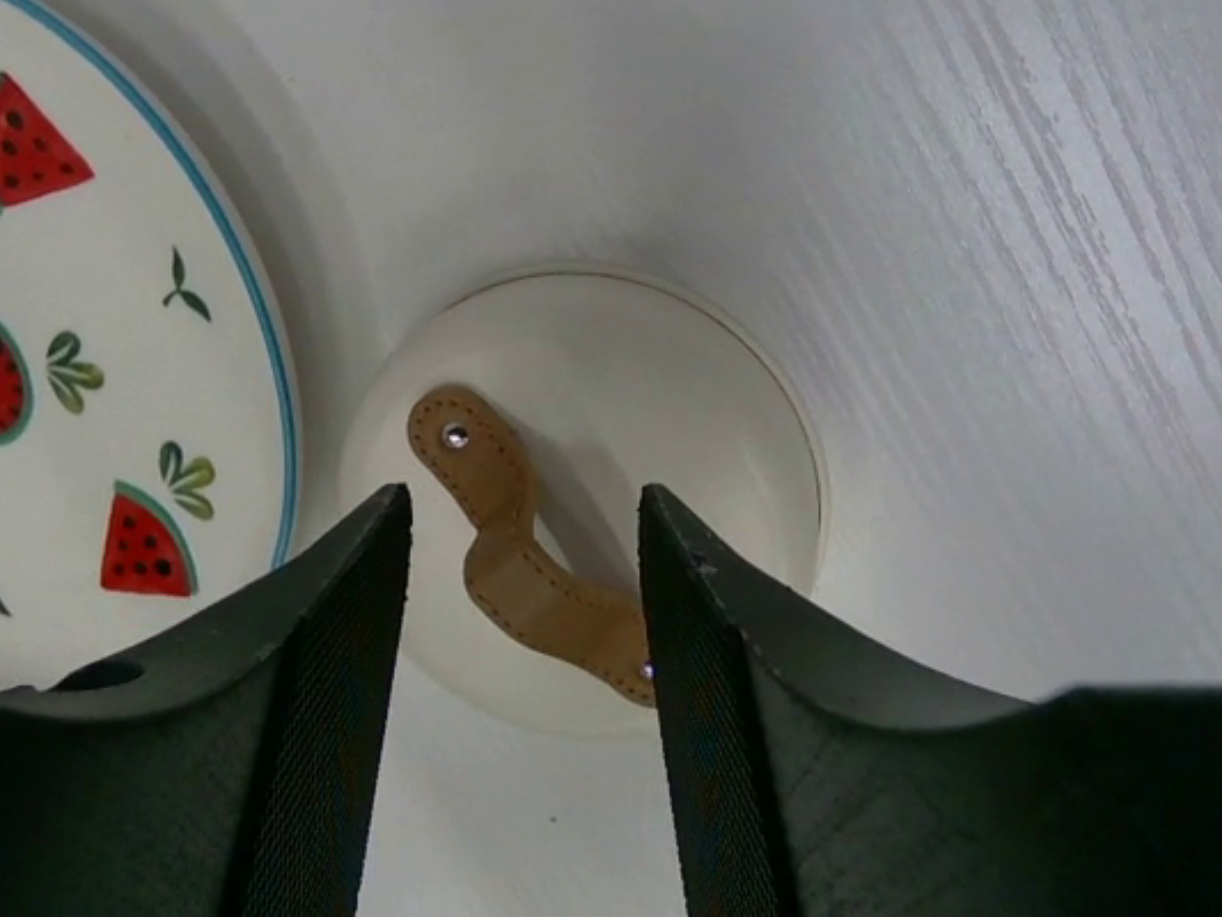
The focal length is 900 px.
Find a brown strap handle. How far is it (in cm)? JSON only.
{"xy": [496, 539], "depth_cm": 16.9}
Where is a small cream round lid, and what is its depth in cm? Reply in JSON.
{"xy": [714, 416], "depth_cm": 16.9}
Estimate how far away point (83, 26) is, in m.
0.21
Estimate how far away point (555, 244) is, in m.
0.19
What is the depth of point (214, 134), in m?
0.21
